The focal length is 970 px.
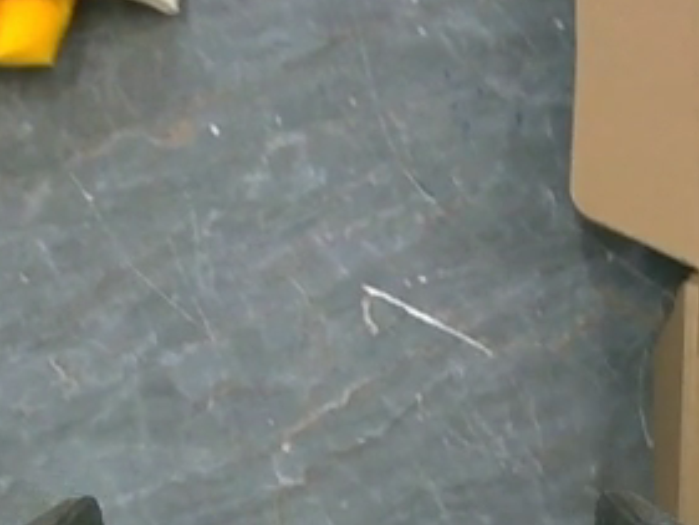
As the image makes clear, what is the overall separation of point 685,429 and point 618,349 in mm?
85

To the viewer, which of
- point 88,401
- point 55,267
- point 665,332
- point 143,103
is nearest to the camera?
point 665,332

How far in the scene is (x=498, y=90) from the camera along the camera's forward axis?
51.4 centimetres

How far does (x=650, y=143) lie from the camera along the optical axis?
0.414 metres

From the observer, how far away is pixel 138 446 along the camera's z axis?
1.407 ft

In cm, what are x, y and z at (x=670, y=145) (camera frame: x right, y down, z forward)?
(13.4, -4.8, 41.5)

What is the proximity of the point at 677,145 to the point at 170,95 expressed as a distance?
0.261 meters

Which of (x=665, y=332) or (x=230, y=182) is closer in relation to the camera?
(x=665, y=332)

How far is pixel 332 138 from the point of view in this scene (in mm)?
507

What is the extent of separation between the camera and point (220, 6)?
1.826 feet

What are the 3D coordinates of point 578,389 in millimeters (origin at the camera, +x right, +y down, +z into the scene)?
(102, 57, 428)

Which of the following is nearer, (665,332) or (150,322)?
(665,332)

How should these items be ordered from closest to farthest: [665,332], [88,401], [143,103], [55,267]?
[665,332] → [88,401] → [55,267] → [143,103]

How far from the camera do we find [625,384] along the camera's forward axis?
1.405ft

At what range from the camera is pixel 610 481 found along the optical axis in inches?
16.00

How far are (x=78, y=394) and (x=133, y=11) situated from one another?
230 mm

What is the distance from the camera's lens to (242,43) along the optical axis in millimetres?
542

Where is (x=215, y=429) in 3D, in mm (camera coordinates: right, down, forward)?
(-60, 75, 431)

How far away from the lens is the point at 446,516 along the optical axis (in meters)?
0.403

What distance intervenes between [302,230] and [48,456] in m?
0.160

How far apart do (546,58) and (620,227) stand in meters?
0.161

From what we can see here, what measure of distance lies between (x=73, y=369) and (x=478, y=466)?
0.192m

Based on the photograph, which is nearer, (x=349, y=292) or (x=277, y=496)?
(x=277, y=496)
